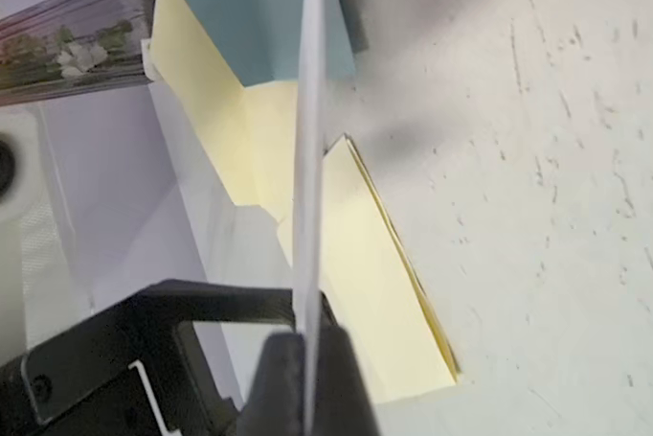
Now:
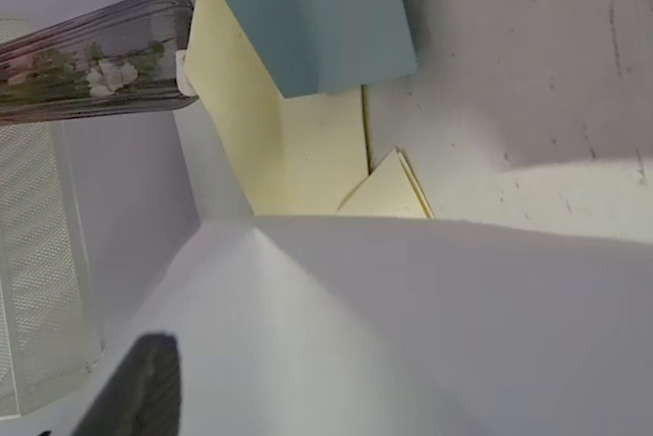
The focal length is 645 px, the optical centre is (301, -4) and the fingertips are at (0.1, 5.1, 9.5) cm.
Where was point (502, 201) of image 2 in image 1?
[433, 189]
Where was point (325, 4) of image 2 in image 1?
[274, 4]
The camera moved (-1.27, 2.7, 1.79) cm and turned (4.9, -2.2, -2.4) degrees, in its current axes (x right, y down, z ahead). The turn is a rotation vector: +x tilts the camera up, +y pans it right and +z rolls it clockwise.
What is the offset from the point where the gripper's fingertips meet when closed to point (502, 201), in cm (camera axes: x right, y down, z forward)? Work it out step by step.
Same point in image 1: (433, 189)
Lens distortion: small
With the camera's turn undone = (433, 189) rotated by (-4.9, 2.2, 2.4) degrees = (454, 259)
Disparity in y = 259 − 201 = 58 px
Pixels from centre = 259 − (-4) = 263 px
Depth = (focal length × move down − pixels from centre × move ahead) ÷ disparity = (645 × 2.7 − 263 × 1.79) ÷ 58 = (1741.5 − 470.77) ÷ 58 = 1270.73 ÷ 58 = 21.9 cm
Right of the camera ≈ 6.8 cm
Down from the camera ≈ 6.5 cm
Offset = (right, down, depth) − fingertips = (6.8, 6.5, 21.9) − (0.1, 5.1, 9.5) = (6.7, 1.4, 12.4) cm
Would closing now pinch that exact spot? no
